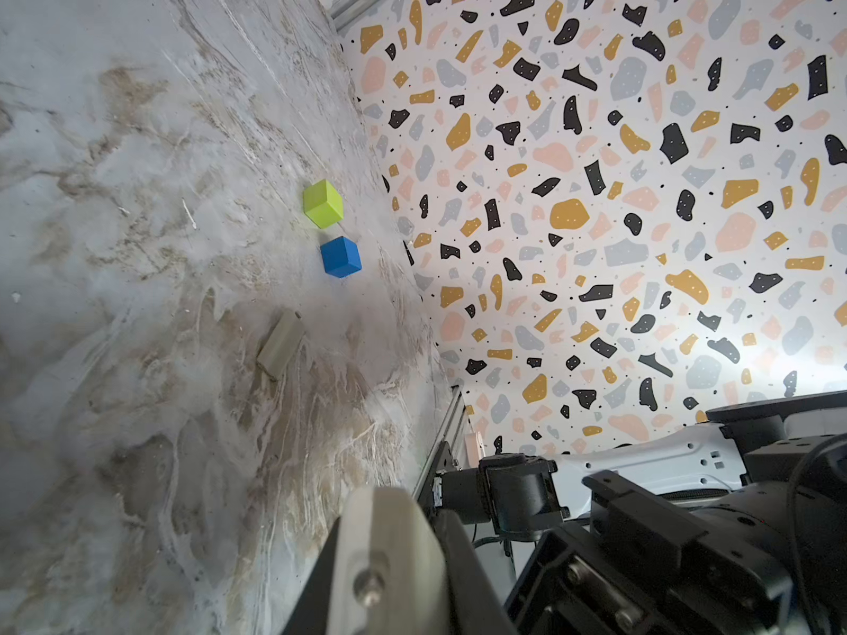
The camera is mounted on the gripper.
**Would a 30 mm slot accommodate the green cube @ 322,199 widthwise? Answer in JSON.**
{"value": false}

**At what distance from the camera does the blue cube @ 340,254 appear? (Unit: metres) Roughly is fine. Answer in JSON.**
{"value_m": 0.37}

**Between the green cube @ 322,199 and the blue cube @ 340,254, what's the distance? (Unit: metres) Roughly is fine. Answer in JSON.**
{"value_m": 0.05}

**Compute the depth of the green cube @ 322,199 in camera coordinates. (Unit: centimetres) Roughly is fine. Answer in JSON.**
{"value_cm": 36}

